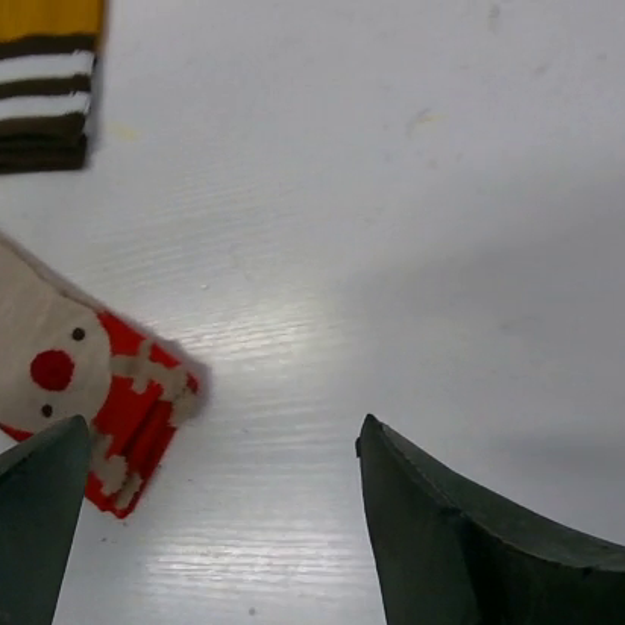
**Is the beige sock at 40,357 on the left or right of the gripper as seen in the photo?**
left

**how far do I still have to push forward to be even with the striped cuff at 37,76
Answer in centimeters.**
22.7

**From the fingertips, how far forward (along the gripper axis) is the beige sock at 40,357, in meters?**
0.106

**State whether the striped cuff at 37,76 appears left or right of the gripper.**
left

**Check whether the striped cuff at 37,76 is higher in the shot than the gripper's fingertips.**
yes

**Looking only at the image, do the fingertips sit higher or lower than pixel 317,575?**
higher

